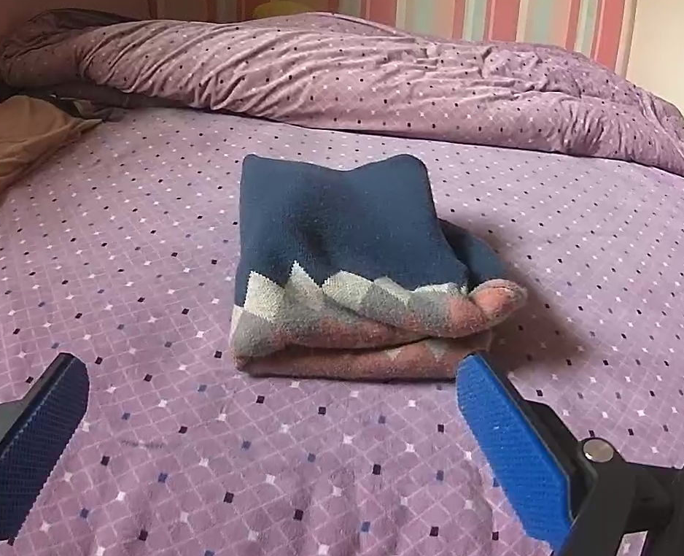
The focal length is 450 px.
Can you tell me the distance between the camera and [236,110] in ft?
3.10

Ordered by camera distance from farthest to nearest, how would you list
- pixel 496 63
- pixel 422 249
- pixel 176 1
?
pixel 176 1, pixel 496 63, pixel 422 249

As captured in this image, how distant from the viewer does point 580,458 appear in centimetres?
7.6

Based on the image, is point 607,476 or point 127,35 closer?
point 607,476

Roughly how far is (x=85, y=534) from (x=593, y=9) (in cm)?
224.2

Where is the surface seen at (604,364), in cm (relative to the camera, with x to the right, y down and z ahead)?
(30.6, 10.5, 45.3)

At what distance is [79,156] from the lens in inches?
30.03

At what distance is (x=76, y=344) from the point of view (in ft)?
1.28

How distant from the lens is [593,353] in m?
0.47

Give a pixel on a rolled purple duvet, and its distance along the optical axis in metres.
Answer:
(379, 85), 0.906 metres

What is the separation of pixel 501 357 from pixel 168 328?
1.140ft

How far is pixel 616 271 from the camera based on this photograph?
60.6 centimetres

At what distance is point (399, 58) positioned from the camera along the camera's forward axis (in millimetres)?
974

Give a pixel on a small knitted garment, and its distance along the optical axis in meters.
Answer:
(346, 267), 0.422 meters

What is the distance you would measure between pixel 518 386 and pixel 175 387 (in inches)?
12.90

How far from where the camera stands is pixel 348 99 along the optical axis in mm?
901

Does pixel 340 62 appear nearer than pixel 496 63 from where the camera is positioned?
Yes

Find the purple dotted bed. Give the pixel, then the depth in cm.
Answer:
[197, 493], 30.3 cm

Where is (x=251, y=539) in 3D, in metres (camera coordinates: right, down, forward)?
(-0.057, 0.191, 0.284)

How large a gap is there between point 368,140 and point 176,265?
20.97 inches
